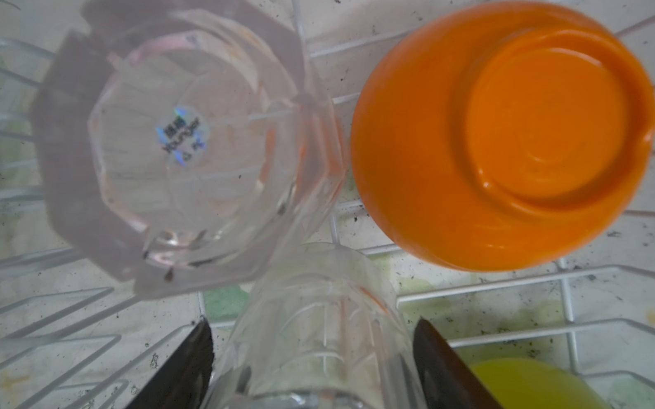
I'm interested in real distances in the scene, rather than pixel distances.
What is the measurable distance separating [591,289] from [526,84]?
0.148m

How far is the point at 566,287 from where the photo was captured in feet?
0.566

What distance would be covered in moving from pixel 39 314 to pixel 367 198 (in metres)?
0.238

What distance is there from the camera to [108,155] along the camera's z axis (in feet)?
0.195

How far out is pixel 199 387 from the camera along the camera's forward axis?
0.073 meters

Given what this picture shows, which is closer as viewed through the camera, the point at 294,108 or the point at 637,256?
the point at 294,108

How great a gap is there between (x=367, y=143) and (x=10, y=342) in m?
0.276

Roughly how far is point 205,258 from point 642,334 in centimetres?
24.0

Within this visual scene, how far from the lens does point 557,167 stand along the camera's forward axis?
8.9cm

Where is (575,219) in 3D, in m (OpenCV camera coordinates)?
(0.077, 0.004, 0.091)

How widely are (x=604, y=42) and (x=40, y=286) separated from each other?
314mm

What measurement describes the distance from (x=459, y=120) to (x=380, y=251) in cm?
10.0

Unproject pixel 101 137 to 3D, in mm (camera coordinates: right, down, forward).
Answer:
(-51, -14, 59)

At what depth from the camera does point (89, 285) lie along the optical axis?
0.185 m

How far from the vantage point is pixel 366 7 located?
160 millimetres

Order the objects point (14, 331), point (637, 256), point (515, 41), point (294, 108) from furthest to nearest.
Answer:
point (14, 331) → point (637, 256) → point (515, 41) → point (294, 108)

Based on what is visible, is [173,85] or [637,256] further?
[637,256]

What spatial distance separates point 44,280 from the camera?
18.6 cm

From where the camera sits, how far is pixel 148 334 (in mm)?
186

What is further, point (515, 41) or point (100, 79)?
point (515, 41)

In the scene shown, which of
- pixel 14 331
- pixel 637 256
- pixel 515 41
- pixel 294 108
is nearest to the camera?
pixel 294 108

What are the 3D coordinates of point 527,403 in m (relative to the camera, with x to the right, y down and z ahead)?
(0.085, 0.078, 0.130)

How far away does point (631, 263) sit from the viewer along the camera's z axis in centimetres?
17.0
